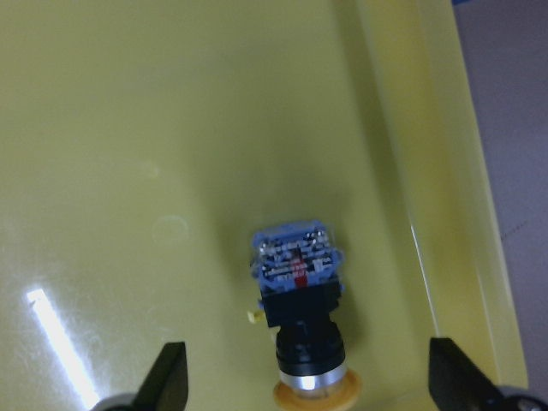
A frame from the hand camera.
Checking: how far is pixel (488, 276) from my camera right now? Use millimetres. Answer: 171 mm
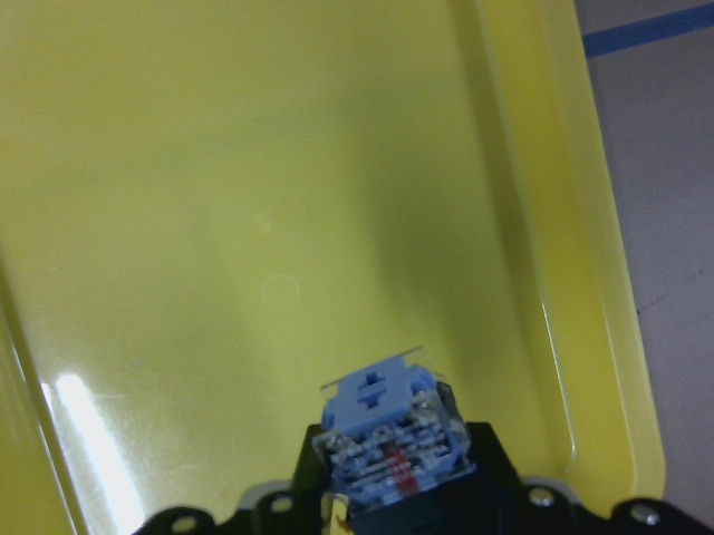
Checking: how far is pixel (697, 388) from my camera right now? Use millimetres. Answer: 239 mm
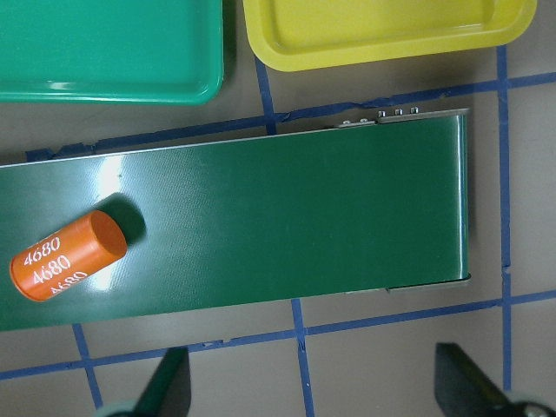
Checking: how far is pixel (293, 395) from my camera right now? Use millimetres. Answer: 479 mm
